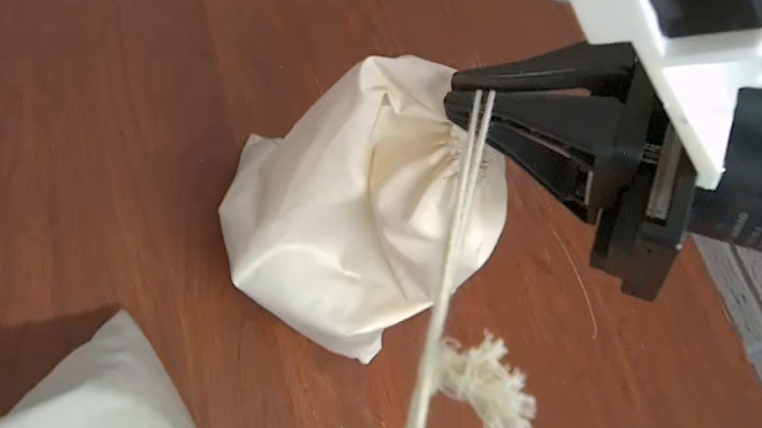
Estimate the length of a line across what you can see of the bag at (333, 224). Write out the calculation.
True size ≈ 15.2 cm
Edge pixels: (309, 336), (369, 57)
Size in the image = √((369 − 309)² + (336 − 57)²) = 285 px
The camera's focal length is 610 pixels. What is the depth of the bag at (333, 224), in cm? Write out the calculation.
Distance from the camera = focal length × true size ÷ size in the image = 610 × 15.2 ÷ 285 = 32.5 cm
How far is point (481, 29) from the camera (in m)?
0.741
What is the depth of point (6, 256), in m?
0.375
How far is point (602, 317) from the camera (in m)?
0.620
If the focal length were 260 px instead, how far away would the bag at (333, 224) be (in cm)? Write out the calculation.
Distance from the camera = focal length × true size ÷ size in the image = 260 × 15.2 ÷ 285 = 13.9 cm
